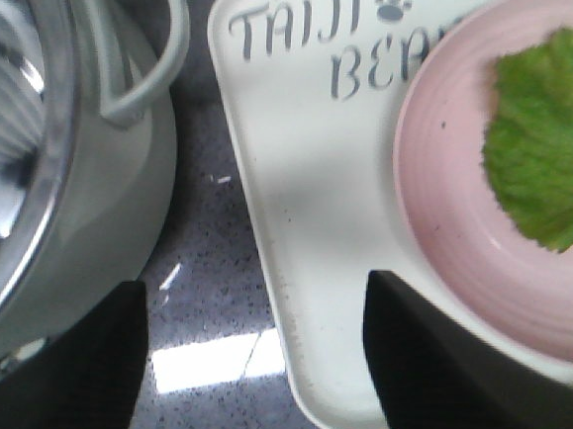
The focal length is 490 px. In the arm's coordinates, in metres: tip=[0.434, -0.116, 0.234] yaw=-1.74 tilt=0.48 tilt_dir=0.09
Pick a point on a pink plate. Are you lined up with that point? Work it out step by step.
Pink plate: at (523, 287)
Spot straight below the gripper: (282, 260)
Offset right in the picture ≈ 0.128 m
Offset up in the picture ≈ -0.012 m
Picture right, in the arm's axes = (cos(yaw), sin(yaw)) = (cos(-1.74), sin(-1.74)) = (-0.168, -0.986)
Picture up, in the arm's axes = (-sin(yaw), cos(yaw)) = (0.986, -0.168)
Move = offset right × picture right + offset up × picture up = 0.128 × (-0.168, -0.986) + (-0.012) × (0.986, -0.168) = (-0.033, -0.124) m
Goal = tip + move = (0.434, -0.116) + (-0.033, -0.124) = (0.401, -0.240) m
Distance to move = √((-0.033)² + (-0.124)²) = 0.128 m
Lined up (within 0.02 m)? 0.128 ≥ 0.02, so no
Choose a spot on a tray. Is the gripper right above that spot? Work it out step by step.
Tray: at (320, 49)
Spot straight below the gripper: (282, 260)
Offset right in the picture ≈ 0.021 m
Offset up in the picture ≈ 0.125 m
Picture right, in the arm's axes = (cos(yaw), sin(yaw)) = (cos(-1.74), sin(-1.74)) = (-0.168, -0.986)
Picture up, in the arm's axes = (-sin(yaw), cos(yaw)) = (0.986, -0.168)
Move = offset right × picture right + offset up × picture up = 0.021 × (-0.168, -0.986) + 0.125 × (0.986, -0.168) = (0.120, -0.042) m
Goal = tip + move = (0.434, -0.116) + (0.120, -0.042) = (0.554, -0.158) m
Distance to move = √(0.120² + (-0.042)²) = 0.127 m
Lined up (within 0.02 m)? 0.127 ≥ 0.02, so no
